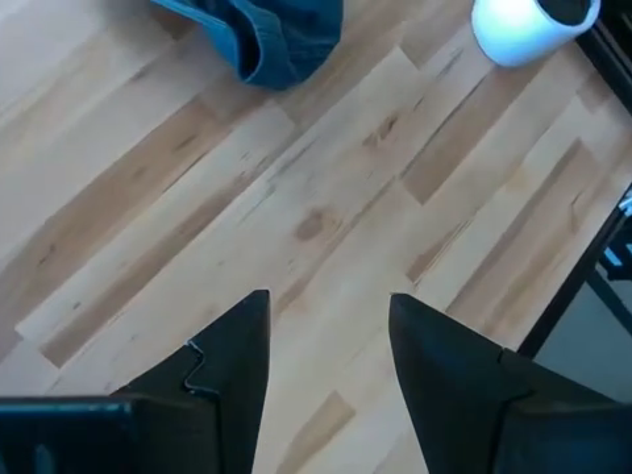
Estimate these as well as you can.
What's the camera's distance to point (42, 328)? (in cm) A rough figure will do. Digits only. 31
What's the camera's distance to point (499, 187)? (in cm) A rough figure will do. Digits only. 46
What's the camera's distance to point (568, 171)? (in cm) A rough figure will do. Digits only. 50
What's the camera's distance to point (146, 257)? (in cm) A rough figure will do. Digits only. 34
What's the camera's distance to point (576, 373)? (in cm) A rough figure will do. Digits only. 158
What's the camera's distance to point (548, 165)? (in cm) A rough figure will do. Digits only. 49
